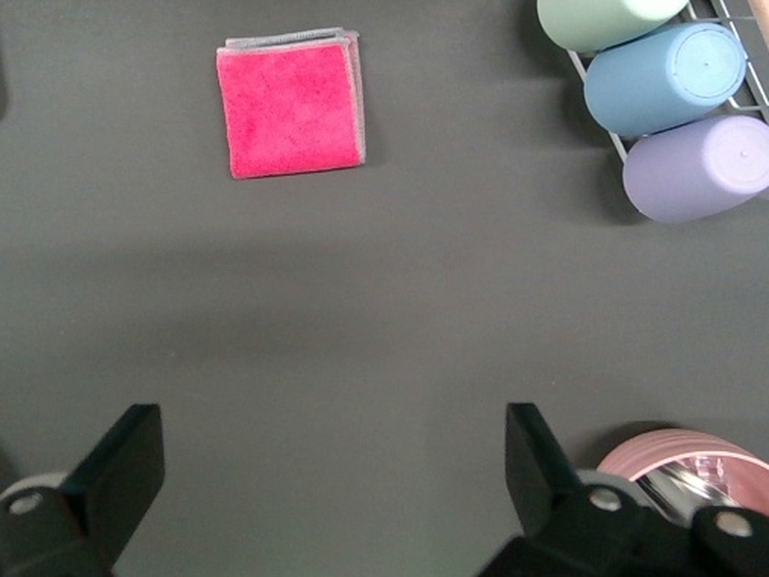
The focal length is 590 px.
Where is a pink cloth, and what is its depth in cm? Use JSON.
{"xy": [291, 87], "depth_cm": 51.4}
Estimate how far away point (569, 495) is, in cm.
11.0
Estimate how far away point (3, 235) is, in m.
0.568
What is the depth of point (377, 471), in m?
0.606
